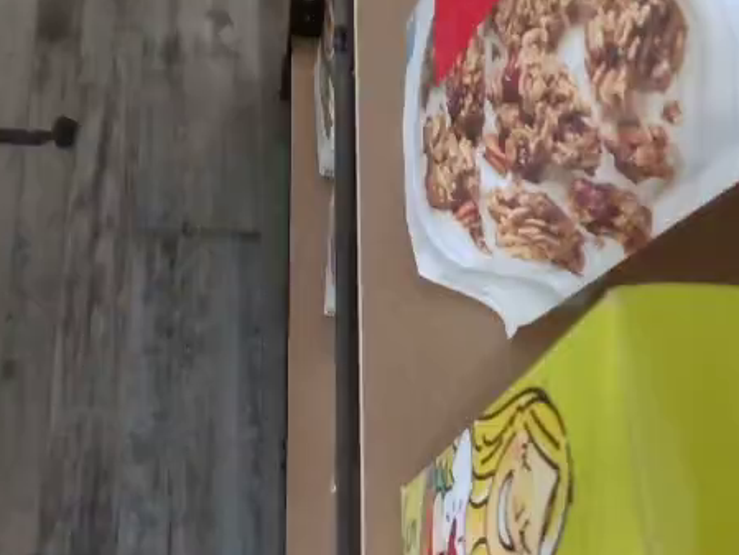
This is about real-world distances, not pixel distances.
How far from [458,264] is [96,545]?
2.526ft

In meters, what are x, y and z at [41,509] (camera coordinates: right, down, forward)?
(-0.310, 0.221, 0.963)

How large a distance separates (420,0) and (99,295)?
0.800 meters

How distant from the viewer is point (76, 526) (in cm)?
96.0

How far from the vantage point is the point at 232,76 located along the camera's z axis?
1.181m

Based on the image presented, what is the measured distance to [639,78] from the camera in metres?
0.203

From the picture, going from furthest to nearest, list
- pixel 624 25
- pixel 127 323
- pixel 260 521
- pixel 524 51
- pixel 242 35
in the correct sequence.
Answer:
1. pixel 242 35
2. pixel 127 323
3. pixel 260 521
4. pixel 524 51
5. pixel 624 25

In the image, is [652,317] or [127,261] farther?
[127,261]

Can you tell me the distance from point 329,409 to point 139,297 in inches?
9.74

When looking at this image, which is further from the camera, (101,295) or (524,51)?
(101,295)

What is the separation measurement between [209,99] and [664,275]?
0.915 m

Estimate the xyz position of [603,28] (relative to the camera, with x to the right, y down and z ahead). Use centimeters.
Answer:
(4.9, -5.2, 20.9)

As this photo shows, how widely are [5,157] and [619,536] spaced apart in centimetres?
107.4

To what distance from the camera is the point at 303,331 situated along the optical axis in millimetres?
991

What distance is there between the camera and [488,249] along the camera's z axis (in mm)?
272

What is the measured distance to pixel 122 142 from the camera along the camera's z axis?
1130 mm

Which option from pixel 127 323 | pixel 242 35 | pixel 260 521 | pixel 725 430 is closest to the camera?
pixel 725 430

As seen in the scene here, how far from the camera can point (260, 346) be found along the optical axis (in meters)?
1.053

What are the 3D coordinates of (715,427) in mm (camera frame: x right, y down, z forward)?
(48, 21, 133)

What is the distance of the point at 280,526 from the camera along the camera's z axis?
98.0cm

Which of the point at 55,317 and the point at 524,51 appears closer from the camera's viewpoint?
the point at 524,51

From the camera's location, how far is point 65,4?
119.5 centimetres

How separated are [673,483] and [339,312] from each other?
22.3 centimetres
